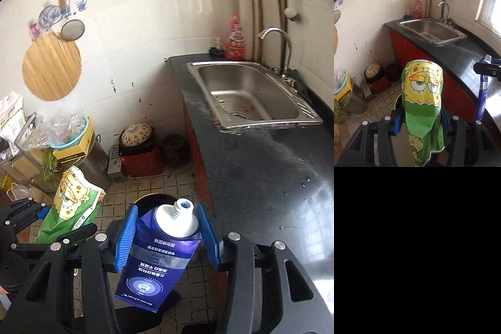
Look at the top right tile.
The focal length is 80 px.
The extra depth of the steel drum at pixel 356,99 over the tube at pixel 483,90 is 61 cm.
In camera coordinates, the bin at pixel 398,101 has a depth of 50 cm.
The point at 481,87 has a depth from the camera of 10 cm.
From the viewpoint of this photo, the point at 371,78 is 80 cm away.
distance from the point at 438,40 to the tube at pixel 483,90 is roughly 37 cm
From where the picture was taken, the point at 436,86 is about 9 cm away.
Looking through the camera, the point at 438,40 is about 38 cm away.
